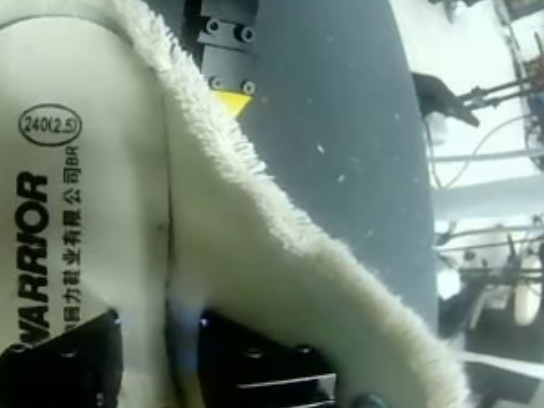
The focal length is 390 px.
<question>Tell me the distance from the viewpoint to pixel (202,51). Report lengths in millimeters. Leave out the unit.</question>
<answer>103</answer>
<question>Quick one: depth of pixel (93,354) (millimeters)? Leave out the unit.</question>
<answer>80</answer>
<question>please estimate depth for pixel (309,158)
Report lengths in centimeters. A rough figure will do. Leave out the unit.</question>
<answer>18</answer>
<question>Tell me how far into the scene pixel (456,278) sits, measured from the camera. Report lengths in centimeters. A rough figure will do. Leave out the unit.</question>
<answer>103</answer>
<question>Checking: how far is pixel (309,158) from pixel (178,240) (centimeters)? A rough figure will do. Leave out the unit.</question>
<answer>9</answer>
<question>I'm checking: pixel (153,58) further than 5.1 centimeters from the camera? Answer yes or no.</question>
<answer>Yes</answer>
